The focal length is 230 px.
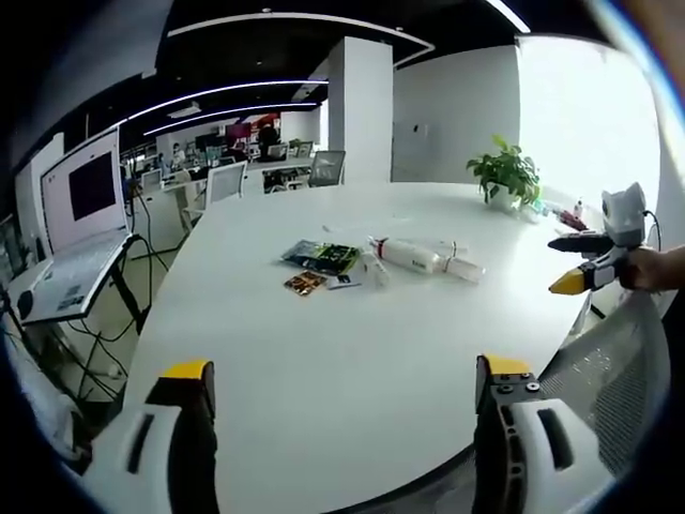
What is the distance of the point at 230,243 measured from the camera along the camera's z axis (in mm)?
568

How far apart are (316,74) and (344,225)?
5272mm

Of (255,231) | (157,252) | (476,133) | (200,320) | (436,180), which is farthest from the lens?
(436,180)

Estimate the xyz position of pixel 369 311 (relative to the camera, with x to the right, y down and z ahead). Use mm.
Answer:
(36, 85, 349)

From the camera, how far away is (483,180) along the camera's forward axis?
0.905m

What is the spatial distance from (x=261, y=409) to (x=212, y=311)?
0.691ft

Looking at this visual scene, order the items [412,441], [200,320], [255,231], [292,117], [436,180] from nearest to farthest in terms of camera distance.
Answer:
[412,441], [200,320], [255,231], [436,180], [292,117]

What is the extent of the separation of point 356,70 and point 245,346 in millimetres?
3238

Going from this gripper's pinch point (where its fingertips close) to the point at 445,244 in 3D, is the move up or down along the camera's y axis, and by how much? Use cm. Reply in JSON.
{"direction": "up", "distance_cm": 8.0}

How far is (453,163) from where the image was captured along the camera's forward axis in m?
2.717

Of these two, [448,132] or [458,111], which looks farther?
[448,132]

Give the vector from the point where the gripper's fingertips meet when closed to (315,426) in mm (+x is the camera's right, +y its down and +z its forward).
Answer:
(-31, 128, 63)

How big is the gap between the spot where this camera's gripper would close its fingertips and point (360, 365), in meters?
0.162

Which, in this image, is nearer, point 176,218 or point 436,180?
point 176,218

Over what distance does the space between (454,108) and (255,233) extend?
125.20 inches

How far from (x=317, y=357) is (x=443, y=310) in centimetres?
21.7

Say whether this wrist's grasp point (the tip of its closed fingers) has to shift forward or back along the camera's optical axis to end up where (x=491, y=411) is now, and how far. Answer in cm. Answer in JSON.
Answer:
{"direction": "back", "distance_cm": 6.7}

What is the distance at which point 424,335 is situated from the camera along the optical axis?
30.0cm

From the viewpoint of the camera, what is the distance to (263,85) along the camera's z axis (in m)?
3.921

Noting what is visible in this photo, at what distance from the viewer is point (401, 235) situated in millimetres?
607

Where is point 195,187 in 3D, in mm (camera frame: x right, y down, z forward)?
(-1829, -835, 2182)

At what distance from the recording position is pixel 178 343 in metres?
0.264

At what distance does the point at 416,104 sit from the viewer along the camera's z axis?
297.3 centimetres

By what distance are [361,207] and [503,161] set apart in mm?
725

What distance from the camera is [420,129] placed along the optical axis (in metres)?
3.082

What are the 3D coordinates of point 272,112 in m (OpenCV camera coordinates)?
(-1.989, -3.842, 4.890)

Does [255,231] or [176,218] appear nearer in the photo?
[255,231]
